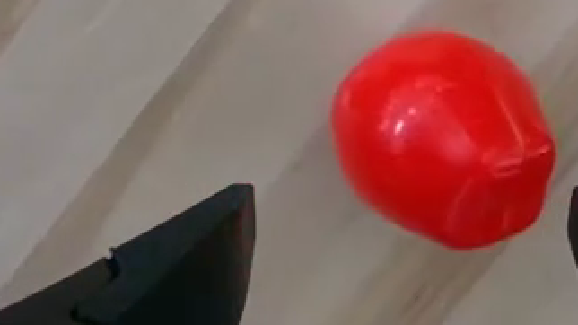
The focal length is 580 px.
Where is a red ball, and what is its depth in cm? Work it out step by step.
Location: (442, 139)
Opposite edges: (392, 38), (495, 243)
Size in the image = √((495 - 392)² + (243 - 38)²) = 229 px
Actual size ≈ 5.9 cm
Distance from the camera = focal length · actual size / size in the image = 580 · 5.9 / 229 = 14.9 cm
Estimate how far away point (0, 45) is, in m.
0.176
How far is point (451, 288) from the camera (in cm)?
21.3
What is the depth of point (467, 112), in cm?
14.0
